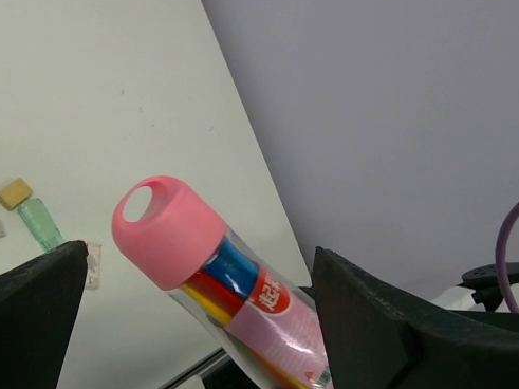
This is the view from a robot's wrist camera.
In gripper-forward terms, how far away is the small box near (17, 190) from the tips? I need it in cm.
21.6

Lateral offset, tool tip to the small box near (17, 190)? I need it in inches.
8.2 to the left

